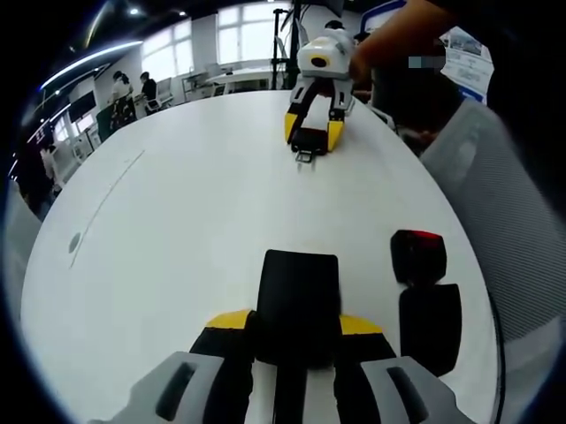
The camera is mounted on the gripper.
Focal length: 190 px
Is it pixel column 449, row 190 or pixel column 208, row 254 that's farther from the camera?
pixel column 449, row 190
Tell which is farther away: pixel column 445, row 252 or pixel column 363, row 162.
pixel column 363, row 162
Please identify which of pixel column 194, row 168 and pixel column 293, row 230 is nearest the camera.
pixel column 293, row 230
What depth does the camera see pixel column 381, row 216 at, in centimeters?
18.4
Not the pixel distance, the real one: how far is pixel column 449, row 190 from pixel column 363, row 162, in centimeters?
16.3
